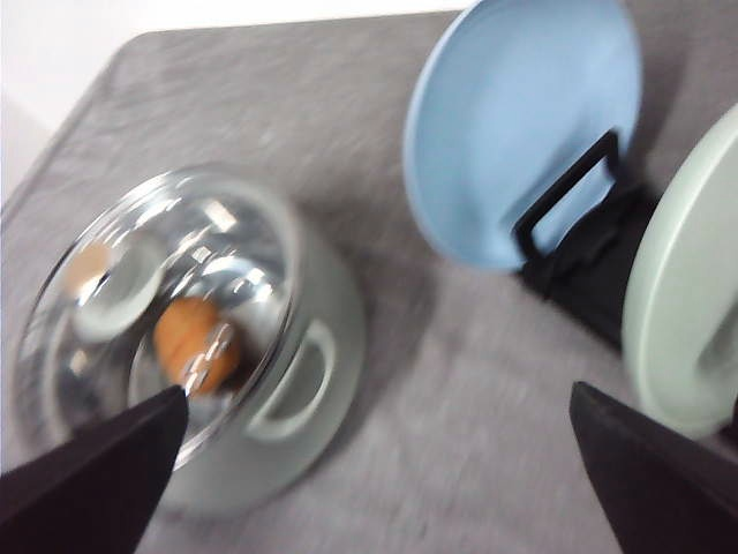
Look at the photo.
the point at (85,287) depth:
13 inches
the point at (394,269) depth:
19 inches
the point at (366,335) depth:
18 inches
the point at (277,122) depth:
25 inches
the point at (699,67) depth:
18 inches
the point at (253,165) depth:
24 inches
